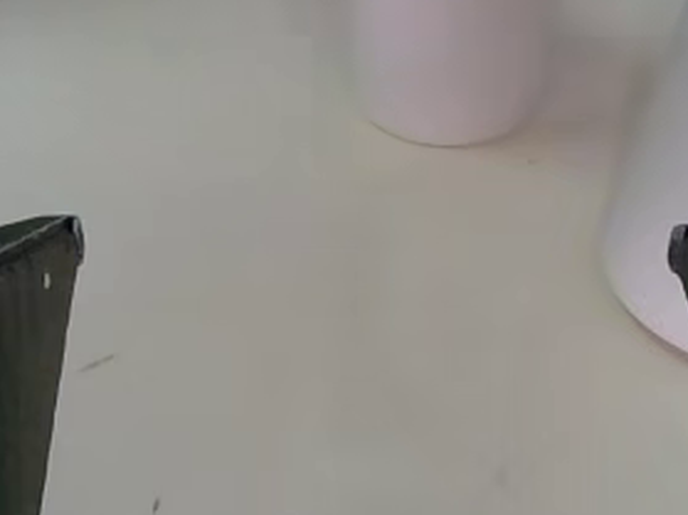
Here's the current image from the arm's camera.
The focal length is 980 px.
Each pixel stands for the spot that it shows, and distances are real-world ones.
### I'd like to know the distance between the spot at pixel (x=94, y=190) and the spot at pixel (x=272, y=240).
7.0cm.

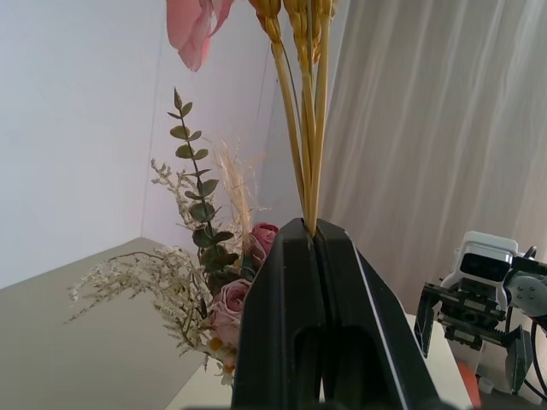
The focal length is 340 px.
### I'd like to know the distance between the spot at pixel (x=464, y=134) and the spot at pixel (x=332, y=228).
160.1cm.

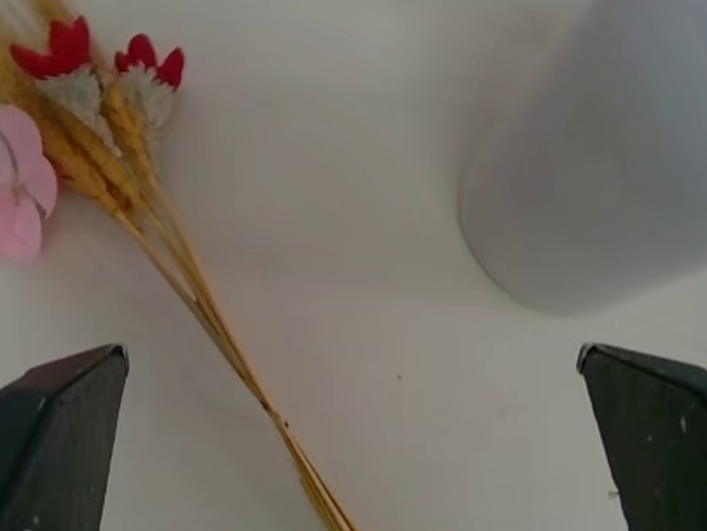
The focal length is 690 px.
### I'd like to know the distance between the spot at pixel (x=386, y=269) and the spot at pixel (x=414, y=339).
2.6cm.

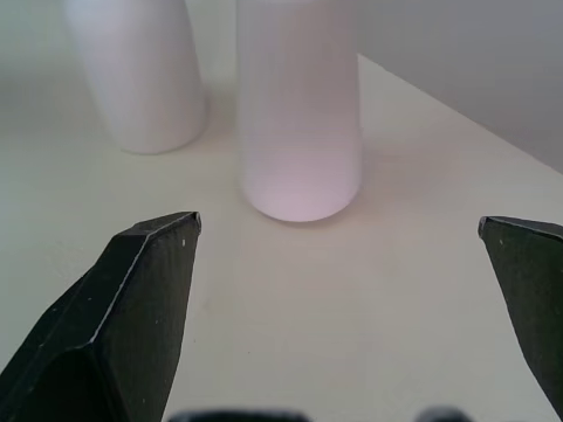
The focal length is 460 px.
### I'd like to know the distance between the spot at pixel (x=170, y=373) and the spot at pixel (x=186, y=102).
26.6cm.

